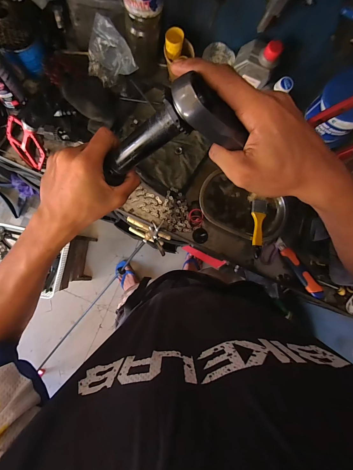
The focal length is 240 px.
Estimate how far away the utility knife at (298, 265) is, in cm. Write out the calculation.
Edge pixels: (276, 241), (322, 299)
Actual span parallel to the image plane ≈ 18.2 cm
Span in pixels = √((322 - 276)² + (299 - 241)²) = 74 px
Depth = focal length × actual span / span in pixels = 240 × 18.2 / 74 = 59.0 cm
